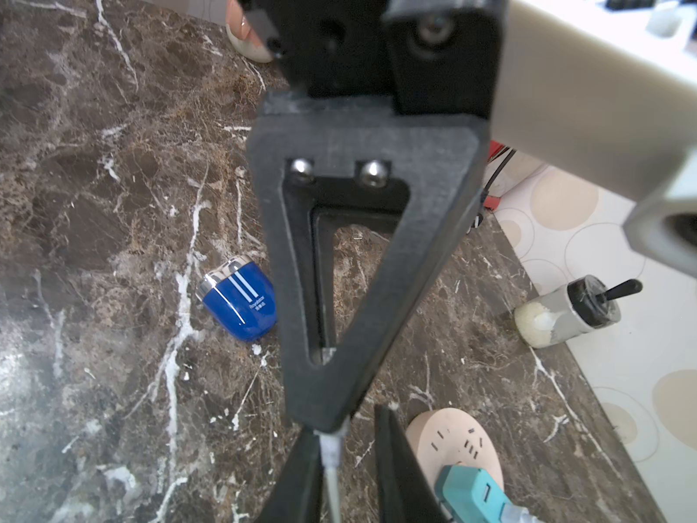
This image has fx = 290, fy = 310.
Q1. The spot at pixel (255,279) — depth (centimetres)?
A1. About 26.7cm

Q2. Which is more close to camera, the spot at pixel (630,81) or the spot at pixel (196,500)?
A2. The spot at pixel (630,81)

Q3. From where this photo was taken, how far away is the spot at pixel (297,357) (centimetres)?
A3. About 8.0cm

Q4. Tell me the distance between the spot at pixel (52,133) and the spot at pixel (255,279). Report lengths in centimetres.
A4. About 23.8cm

Q5. What's the distance between the spot at pixel (196,500) and the spot at pixel (630,81) (centimetres)?
A5. About 29.3cm

Q6. Kindly provide the distance between the spot at pixel (309,56) and the spot at pixel (297,357). Report lengths in centimetres.
A6. About 7.1cm

